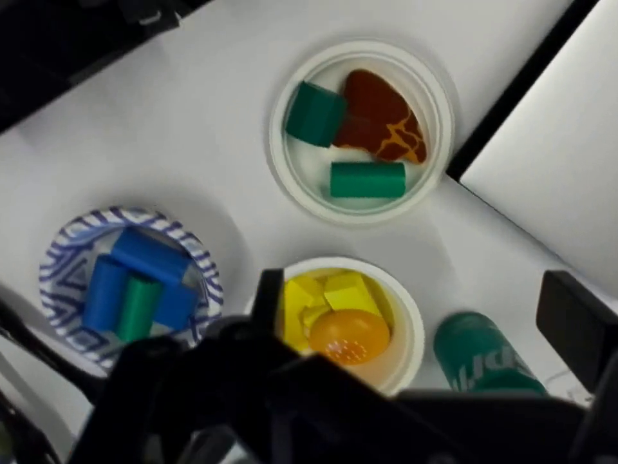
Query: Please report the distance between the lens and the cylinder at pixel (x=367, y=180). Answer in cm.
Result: About 39.2 centimetres.
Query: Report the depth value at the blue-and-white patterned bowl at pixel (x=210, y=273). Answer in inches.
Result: That's 15.7 inches.
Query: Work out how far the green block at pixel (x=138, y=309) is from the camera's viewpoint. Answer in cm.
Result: It's about 40.9 centimetres away.
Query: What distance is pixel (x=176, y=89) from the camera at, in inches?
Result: Approximately 15.2 inches.
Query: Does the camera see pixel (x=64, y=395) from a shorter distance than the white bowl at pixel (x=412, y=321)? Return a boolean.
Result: false
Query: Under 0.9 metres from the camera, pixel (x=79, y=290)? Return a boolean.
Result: true
